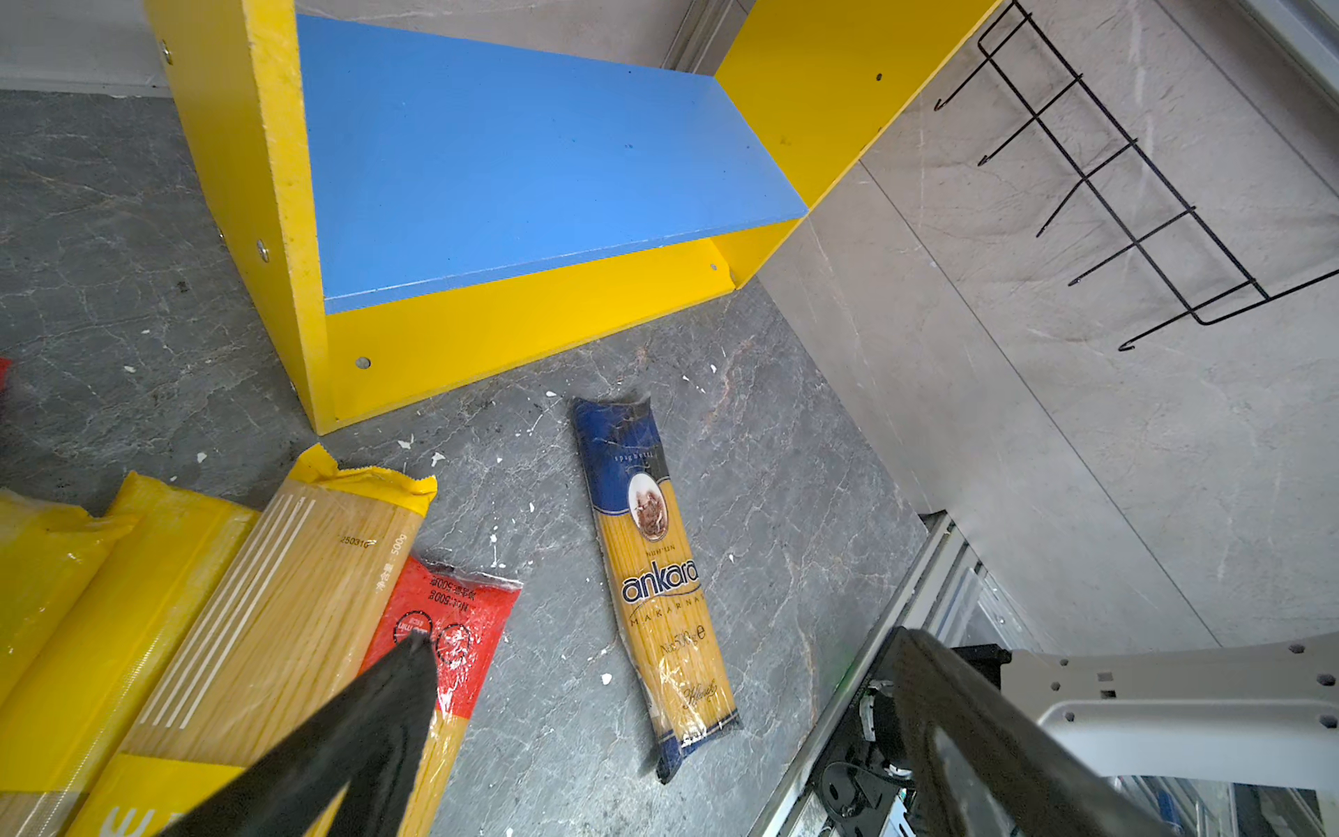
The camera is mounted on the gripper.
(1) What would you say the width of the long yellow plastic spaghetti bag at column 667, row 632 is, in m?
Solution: 0.074
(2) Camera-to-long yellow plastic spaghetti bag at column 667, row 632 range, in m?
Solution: 0.361
